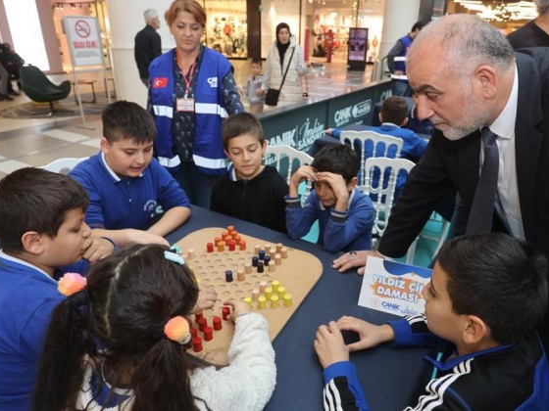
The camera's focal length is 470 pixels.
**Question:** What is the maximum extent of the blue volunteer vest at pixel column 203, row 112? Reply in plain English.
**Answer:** The longest visible dimension of the blue volunteer vest at pixel column 203, row 112 is 58 cm.

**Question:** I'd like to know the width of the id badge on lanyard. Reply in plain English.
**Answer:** The id badge on lanyard is approximately 8 cm in width.

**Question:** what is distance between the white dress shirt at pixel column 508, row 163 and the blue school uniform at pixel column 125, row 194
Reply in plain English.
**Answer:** The direct distance between the white dress shirt at pixel column 508, row 163 and the blue school uniform at pixel column 125, row 194 works out to 129 cm.

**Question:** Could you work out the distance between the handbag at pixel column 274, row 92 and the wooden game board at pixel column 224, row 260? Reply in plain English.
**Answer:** As the crow flies, the handbag at pixel column 274, row 92 to the wooden game board at pixel column 224, row 260 is 365 cm.

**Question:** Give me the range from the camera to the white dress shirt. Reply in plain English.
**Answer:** The white dress shirt has a depth from the camera of 129 cm.

